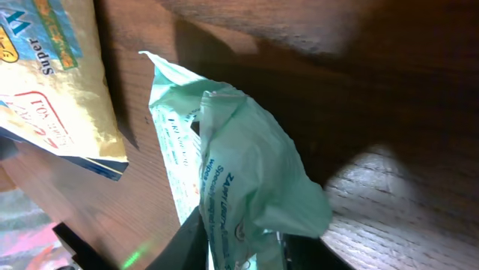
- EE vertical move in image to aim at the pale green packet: up
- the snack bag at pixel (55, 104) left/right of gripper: left
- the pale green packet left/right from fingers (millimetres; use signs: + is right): +7
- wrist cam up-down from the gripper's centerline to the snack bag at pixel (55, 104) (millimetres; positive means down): -39
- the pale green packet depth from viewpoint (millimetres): 66
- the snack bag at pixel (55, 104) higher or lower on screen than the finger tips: higher
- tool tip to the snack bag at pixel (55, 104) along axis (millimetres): 28
